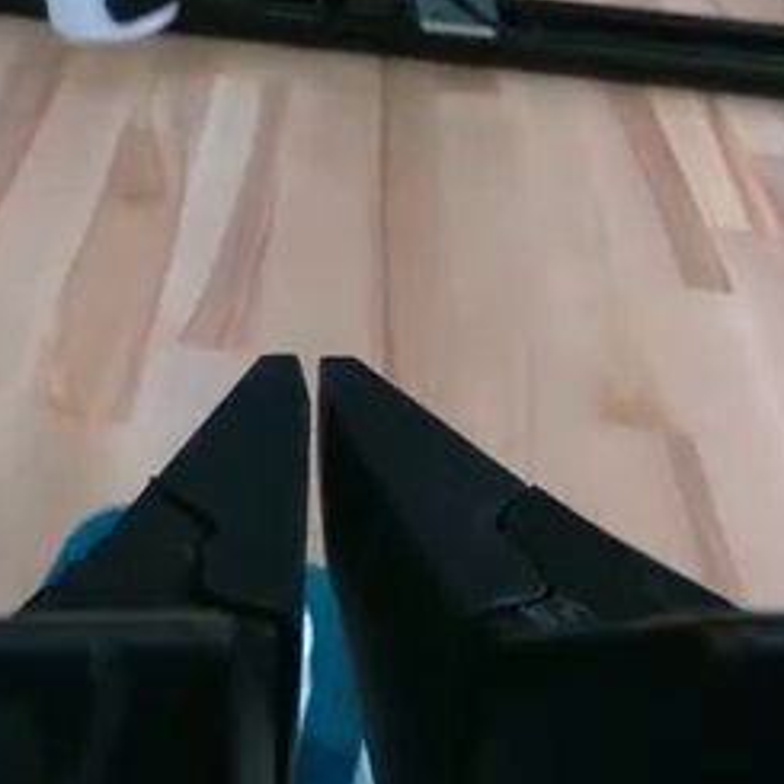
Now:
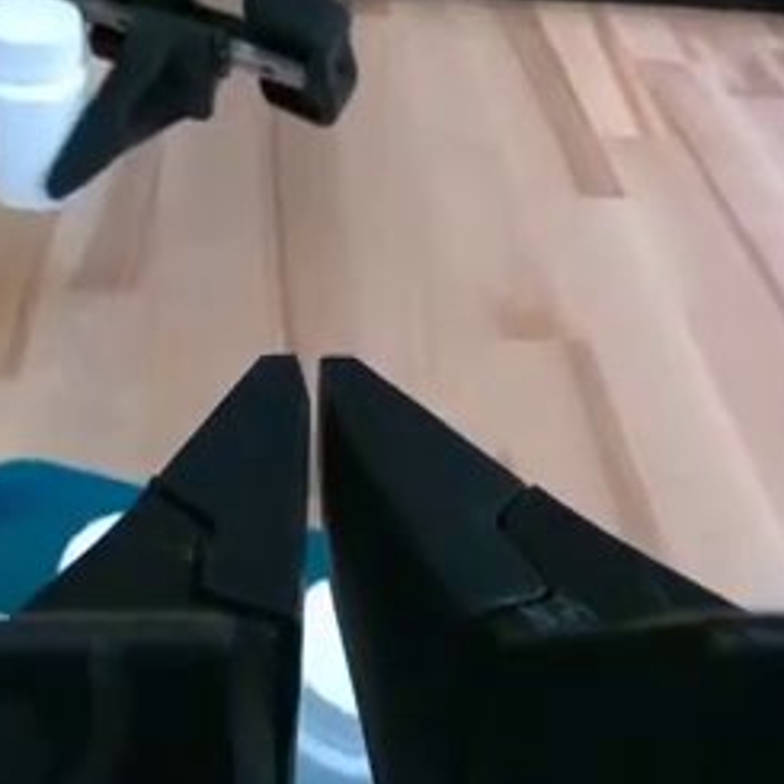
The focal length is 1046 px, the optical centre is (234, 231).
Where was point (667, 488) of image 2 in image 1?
[766, 590]
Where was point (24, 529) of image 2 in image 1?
hidden
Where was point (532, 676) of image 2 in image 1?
on the gripper
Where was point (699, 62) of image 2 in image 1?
out of view
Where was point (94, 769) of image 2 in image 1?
on the gripper
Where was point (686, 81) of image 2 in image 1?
out of view
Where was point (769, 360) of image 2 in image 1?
out of view
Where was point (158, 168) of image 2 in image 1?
[269, 231]
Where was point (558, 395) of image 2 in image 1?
[657, 486]
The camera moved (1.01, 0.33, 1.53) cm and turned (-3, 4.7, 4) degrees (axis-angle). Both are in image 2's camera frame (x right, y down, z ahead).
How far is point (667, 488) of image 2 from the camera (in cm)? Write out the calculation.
In image 1: (766, 590)
Lens distortion: small
Without the rotation = (766, 590) rotated by (3, -4.7, -4) degrees = (675, 485)
Parallax in x = 675 − 667 = 8 px, too small to triangulate
Depth by eye ≈ 36.0 cm
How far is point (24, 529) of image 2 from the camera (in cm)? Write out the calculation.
In image 1: hidden, so can't triangulate
Depth by eye ≈ 26.7 cm
